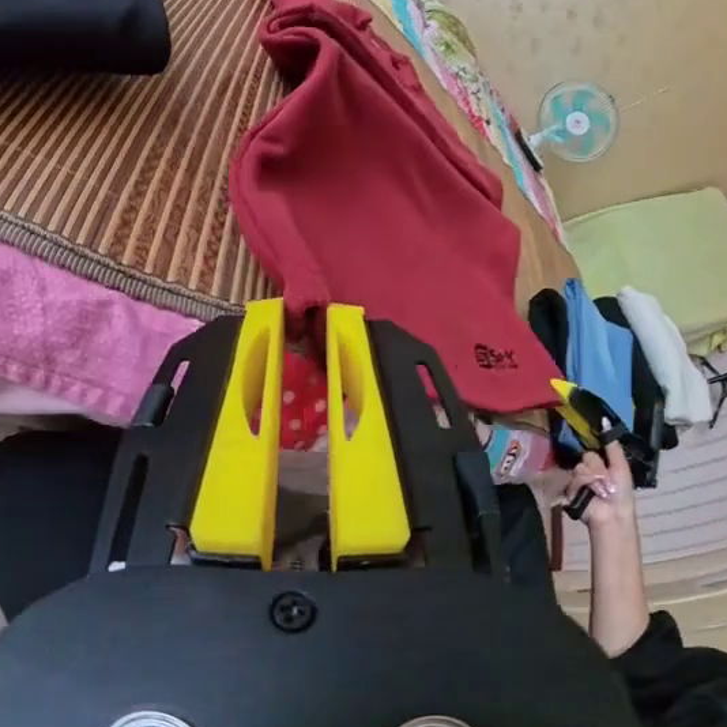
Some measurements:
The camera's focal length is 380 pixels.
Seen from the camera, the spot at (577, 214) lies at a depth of 2167mm.
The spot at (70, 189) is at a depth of 147mm.
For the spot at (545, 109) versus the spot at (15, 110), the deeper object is the spot at (545, 109).
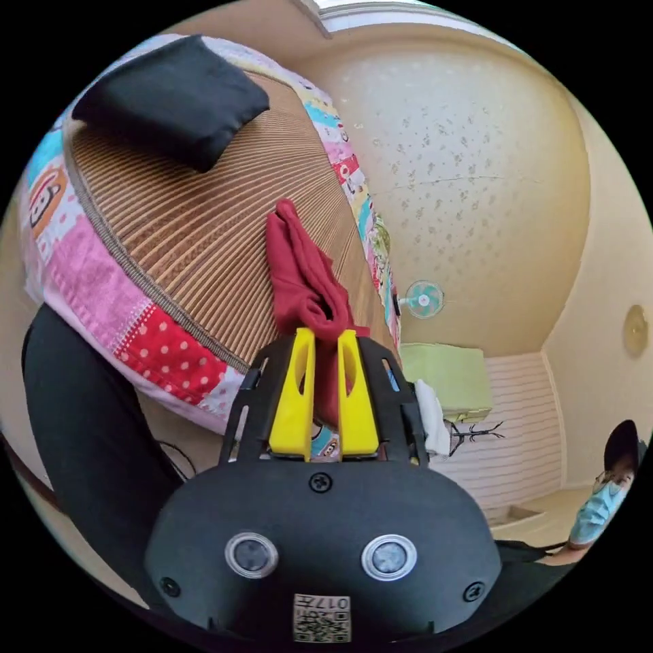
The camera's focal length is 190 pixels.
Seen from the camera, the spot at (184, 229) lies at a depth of 159mm.
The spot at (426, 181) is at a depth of 1094mm.
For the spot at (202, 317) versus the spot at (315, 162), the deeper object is the spot at (315, 162).
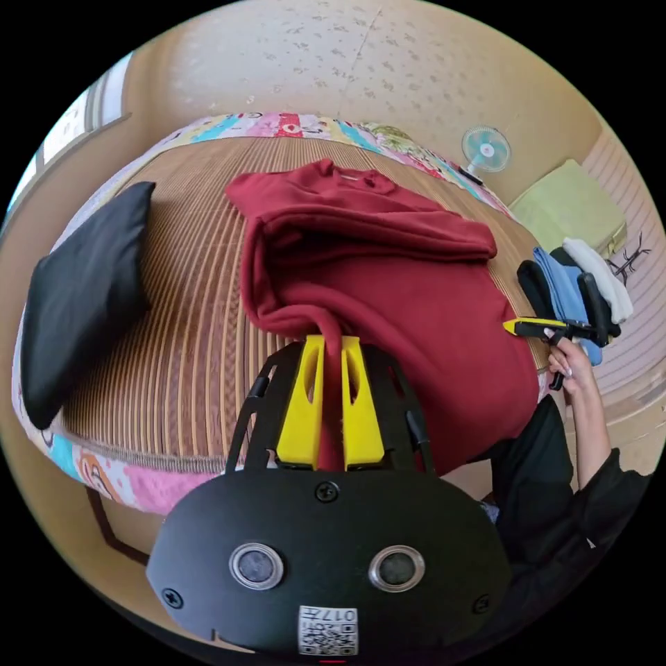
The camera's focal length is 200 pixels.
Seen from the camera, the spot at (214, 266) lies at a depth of 180mm.
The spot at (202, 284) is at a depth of 169mm.
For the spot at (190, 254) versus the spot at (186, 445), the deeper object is the spot at (190, 254).
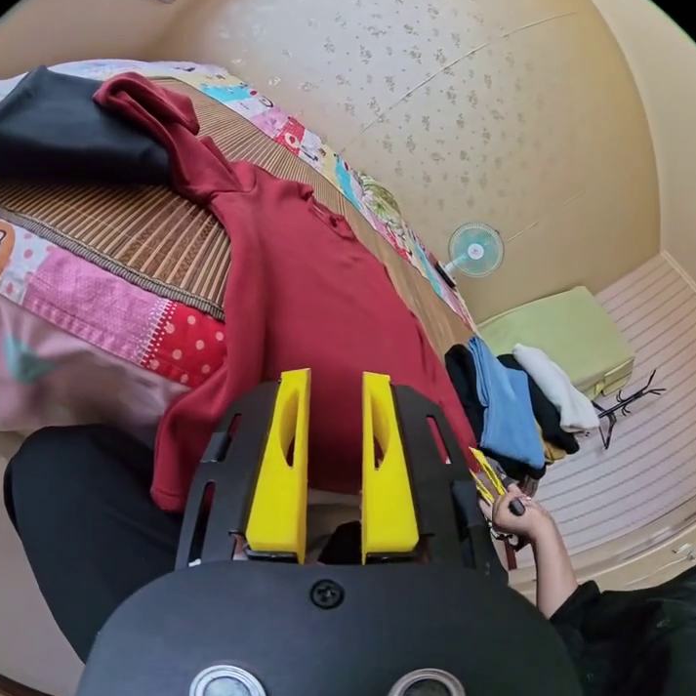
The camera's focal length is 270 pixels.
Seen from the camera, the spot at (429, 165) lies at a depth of 1479mm.
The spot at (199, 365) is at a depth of 216mm.
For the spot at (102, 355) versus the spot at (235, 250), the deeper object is the spot at (235, 250).
